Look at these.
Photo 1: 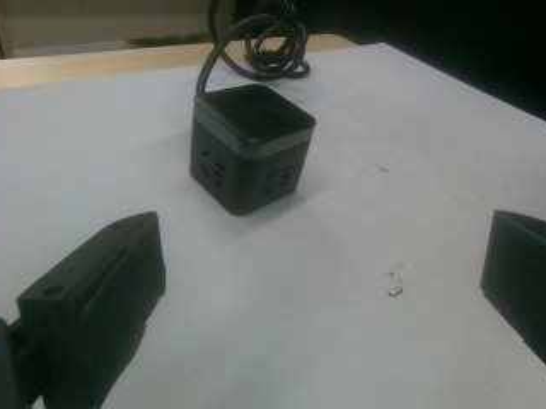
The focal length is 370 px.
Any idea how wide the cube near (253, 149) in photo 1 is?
Maybe 74 mm.
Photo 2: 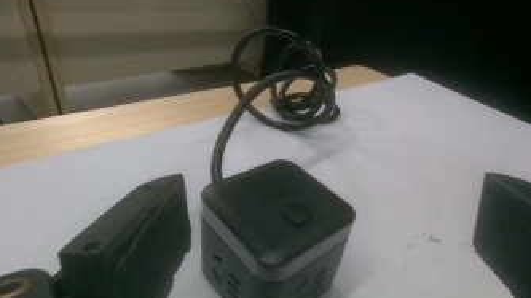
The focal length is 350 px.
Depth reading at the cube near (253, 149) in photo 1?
It's 204 mm away.
